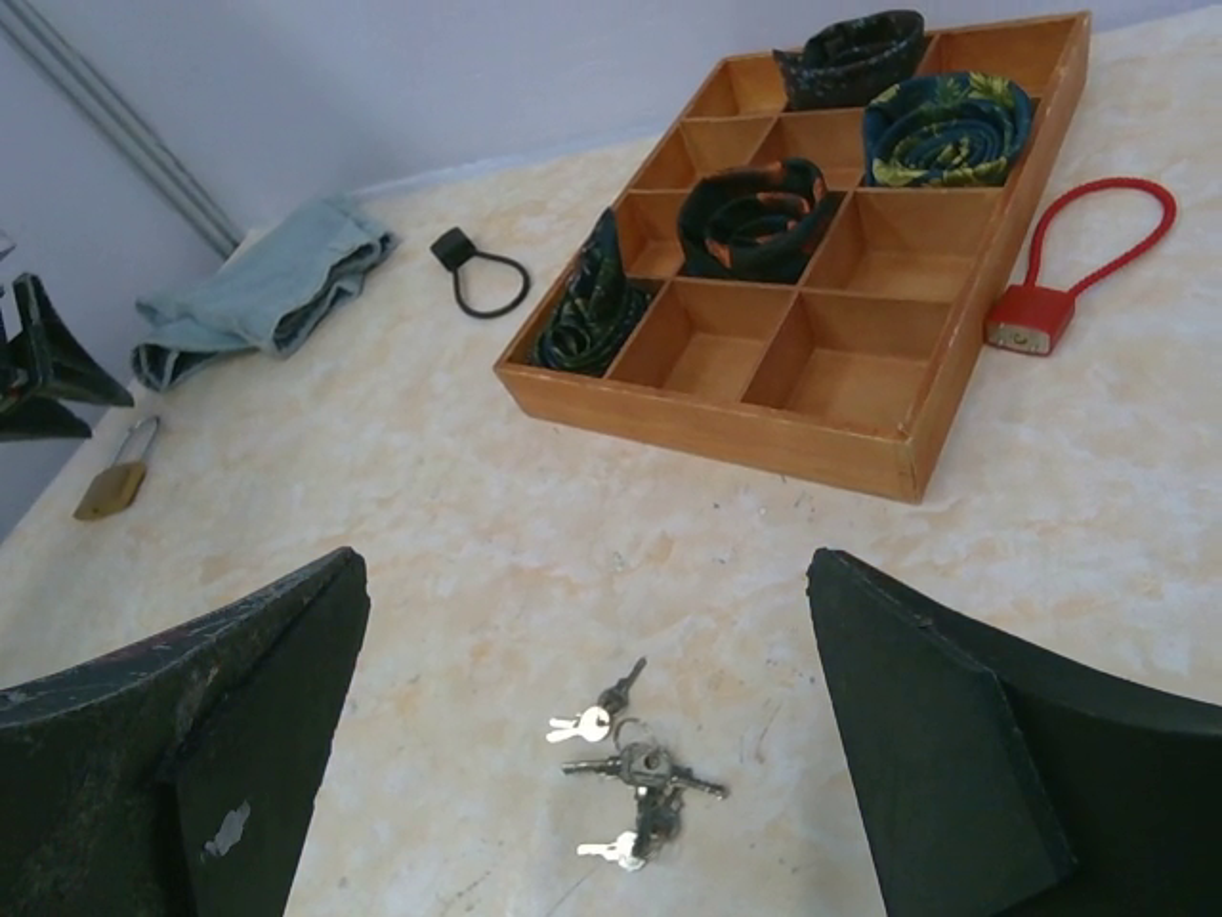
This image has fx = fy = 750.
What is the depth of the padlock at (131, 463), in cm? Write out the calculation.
True span ≈ 10.5 cm
Opposite edges: (93, 518), (159, 425)
Apparent span = √((159 − 93)² + (518 − 425)²) = 114 px
Depth = focal length × true span ÷ apparent span = 750 × 10.5 ÷ 114 = 69.1 cm
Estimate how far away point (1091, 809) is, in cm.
6.6
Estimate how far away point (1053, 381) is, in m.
0.36
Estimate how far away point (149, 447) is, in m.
0.69
